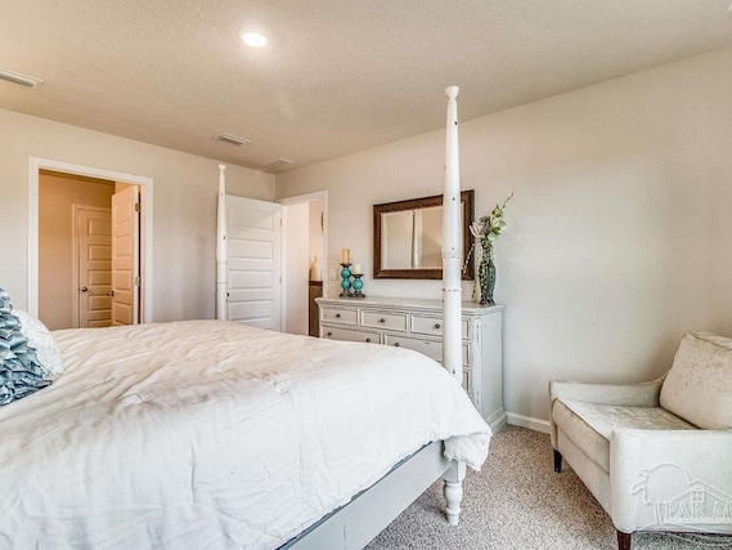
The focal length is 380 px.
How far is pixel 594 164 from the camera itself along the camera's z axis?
266 centimetres

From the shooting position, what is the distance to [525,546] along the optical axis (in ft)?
5.45

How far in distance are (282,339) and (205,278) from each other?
2705 mm

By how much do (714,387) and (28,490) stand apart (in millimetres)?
2463

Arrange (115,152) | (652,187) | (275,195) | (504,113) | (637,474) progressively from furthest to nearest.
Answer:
(275,195) > (115,152) > (504,113) > (652,187) > (637,474)

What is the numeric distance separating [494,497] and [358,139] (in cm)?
312

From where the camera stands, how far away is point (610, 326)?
260 cm

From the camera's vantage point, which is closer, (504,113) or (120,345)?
(120,345)

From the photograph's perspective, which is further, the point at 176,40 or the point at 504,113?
the point at 504,113

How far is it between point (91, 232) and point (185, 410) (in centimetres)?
534

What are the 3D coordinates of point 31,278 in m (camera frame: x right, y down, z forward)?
(-2.83, 0.03, 3.19)

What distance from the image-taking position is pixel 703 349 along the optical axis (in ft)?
6.34

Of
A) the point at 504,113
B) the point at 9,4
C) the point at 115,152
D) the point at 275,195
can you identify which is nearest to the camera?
the point at 9,4

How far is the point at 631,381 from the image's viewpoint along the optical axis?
8.26 feet

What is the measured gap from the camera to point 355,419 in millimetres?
1315

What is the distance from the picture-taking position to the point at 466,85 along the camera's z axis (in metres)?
2.65

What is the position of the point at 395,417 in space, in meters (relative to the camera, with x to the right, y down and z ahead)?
(0.11, 0.55, 1.46)

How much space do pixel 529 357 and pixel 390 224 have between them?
175cm

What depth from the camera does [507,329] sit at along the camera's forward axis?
10.0 feet

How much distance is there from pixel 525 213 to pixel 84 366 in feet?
9.51

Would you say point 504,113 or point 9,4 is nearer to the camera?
point 9,4

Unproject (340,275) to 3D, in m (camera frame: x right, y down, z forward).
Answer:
(-0.29, 0.00, 4.29)

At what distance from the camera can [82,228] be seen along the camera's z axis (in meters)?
5.04
